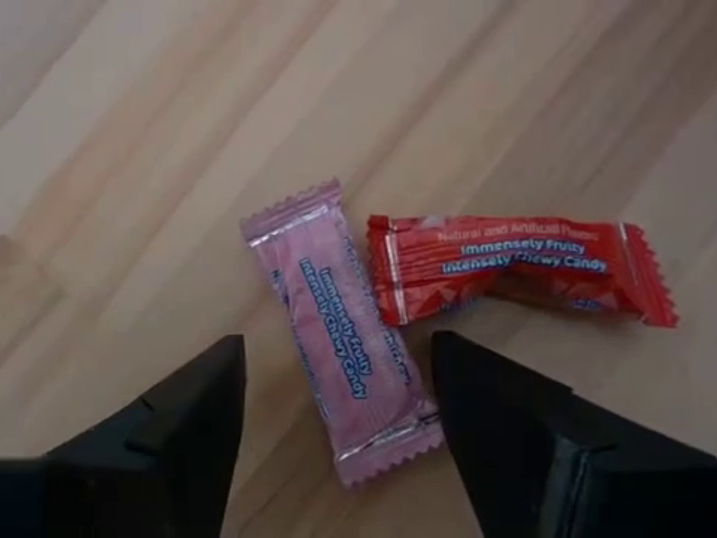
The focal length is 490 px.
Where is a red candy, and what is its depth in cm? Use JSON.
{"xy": [510, 269], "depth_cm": 10.0}
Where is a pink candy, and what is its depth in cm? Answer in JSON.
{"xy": [341, 332], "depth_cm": 10.5}
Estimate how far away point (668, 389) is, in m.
0.099
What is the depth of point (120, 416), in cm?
6.9
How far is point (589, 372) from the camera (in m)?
0.102
